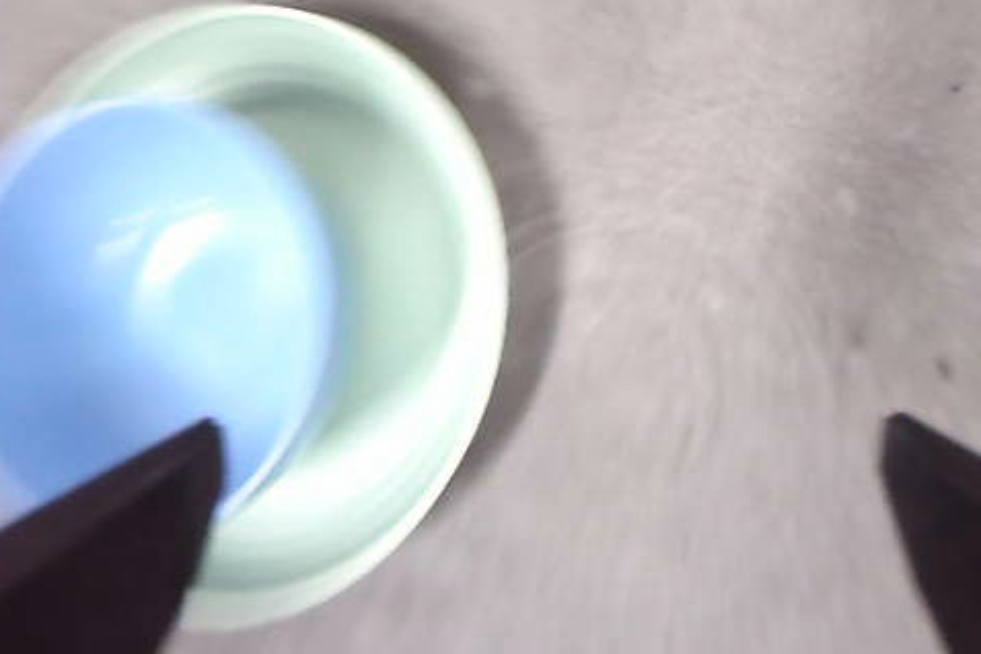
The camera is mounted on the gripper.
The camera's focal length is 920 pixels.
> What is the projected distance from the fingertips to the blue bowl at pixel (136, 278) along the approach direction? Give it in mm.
approx. 189 mm
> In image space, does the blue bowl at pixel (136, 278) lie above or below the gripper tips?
above
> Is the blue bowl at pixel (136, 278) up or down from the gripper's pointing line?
down
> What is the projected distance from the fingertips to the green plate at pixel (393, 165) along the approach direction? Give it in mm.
approx. 177 mm
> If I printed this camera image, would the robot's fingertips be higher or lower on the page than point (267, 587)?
higher
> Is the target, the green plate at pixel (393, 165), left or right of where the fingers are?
left
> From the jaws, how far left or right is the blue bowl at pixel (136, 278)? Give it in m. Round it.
0.14 m to the left
